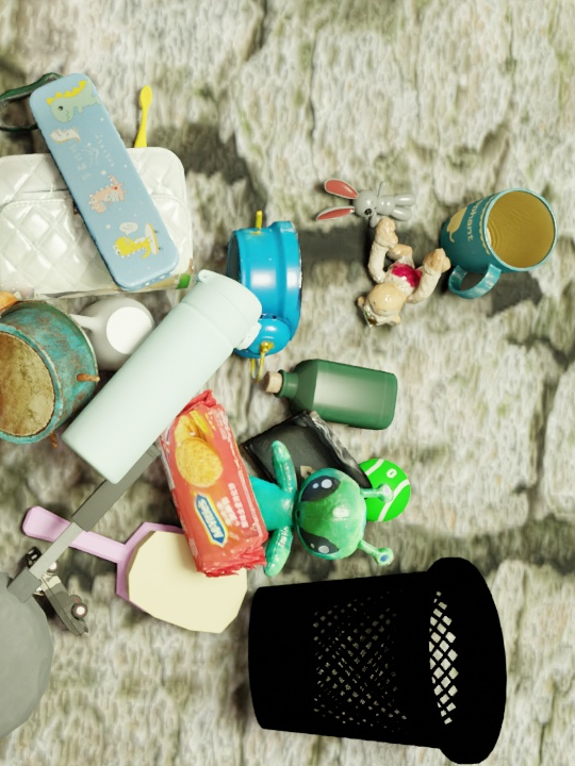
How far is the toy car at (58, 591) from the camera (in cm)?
93.1
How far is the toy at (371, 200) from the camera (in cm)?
101.9
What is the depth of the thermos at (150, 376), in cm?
86.1
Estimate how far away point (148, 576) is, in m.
0.929
